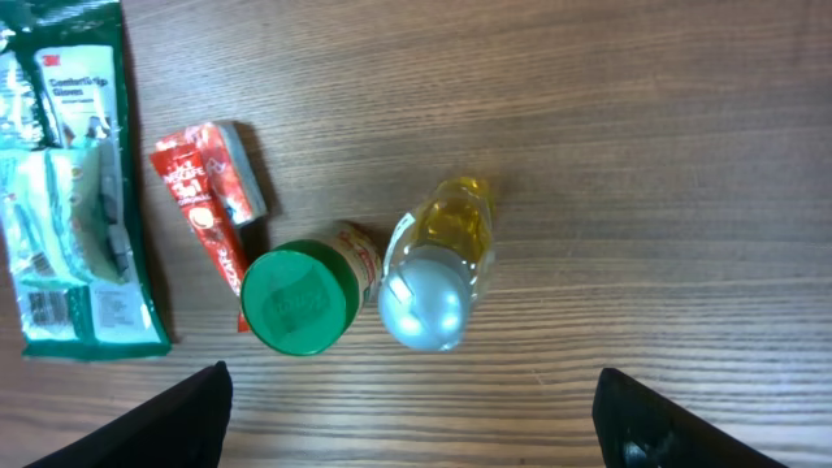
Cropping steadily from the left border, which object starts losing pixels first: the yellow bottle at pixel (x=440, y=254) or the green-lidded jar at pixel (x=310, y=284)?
the green-lidded jar
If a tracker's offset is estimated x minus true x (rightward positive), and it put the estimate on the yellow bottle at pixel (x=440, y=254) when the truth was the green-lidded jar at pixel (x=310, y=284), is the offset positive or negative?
positive
